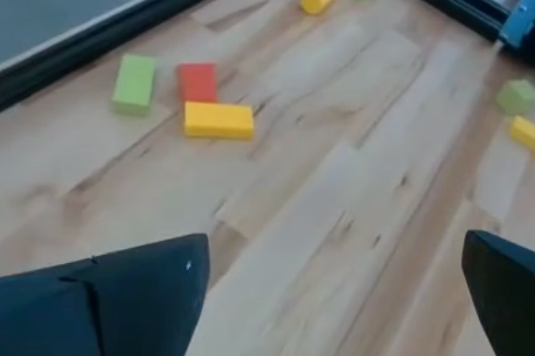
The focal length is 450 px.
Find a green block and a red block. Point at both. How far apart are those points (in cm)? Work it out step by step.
Green block: pixel (133, 91), depth: about 38.8 cm
Red block: pixel (197, 74), depth: about 41.4 cm
Difference in the image plane: about 5.5 cm
Depth difference = 41.4 - 38.8 = 2.6 cm
Distance = sqrt(difference in the image plane^2 + depth difference^2) = sqrt(5.5^2 + 2.6^2) = 6.1 cm
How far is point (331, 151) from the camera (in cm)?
42.7
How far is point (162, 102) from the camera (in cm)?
40.7
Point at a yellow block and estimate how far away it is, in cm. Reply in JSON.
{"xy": [526, 130], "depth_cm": 50.8}
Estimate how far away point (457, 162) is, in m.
0.464
